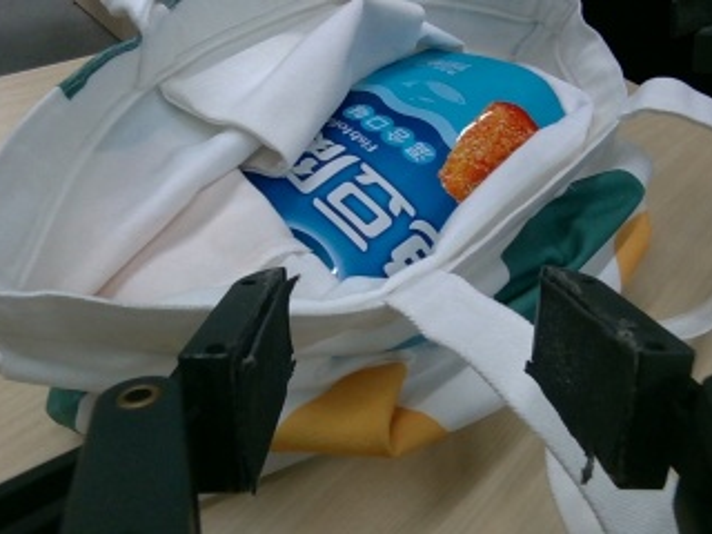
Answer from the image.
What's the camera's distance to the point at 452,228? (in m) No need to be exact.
0.18 m.
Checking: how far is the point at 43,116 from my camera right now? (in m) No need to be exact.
0.15 m.
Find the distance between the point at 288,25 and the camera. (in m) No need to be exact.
0.26 m.
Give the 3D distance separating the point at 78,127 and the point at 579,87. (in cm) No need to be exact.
27 cm.
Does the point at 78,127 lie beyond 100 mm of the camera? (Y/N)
Y.
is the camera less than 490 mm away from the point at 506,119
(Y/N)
Y.
